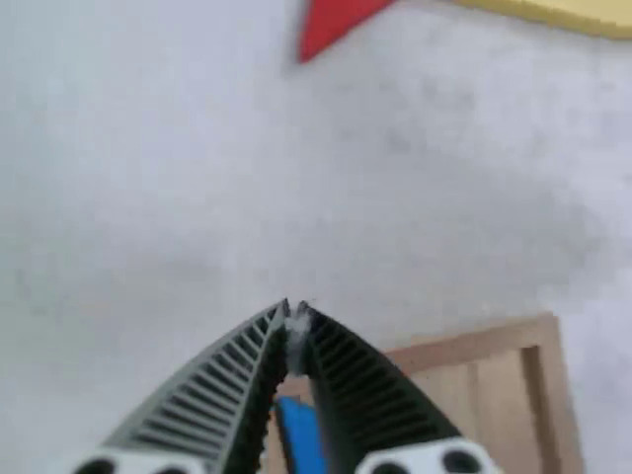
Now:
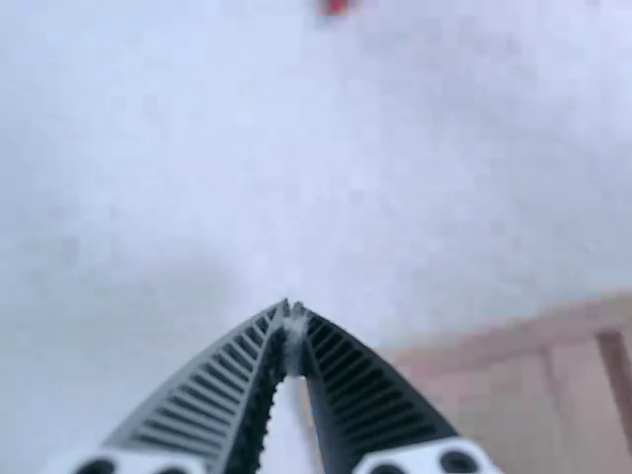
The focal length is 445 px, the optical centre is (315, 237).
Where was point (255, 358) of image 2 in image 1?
on the gripper
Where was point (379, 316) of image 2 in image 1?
hidden
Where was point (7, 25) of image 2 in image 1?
out of view
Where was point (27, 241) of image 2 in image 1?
out of view
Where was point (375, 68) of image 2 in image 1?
[337, 112]
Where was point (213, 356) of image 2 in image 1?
on the gripper
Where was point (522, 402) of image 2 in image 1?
[449, 407]
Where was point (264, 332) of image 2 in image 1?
on the gripper
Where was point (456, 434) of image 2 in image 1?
on the gripper
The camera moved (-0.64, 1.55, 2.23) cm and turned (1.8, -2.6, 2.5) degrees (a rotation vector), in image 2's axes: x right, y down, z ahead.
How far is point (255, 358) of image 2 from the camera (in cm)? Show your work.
Same point in image 1: it moves with the camera, so can't triangulate
Depth ≈ 10.6 cm
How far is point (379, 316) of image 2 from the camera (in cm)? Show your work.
Same point in image 1: hidden, so can't triangulate
Depth ≈ 16.4 cm
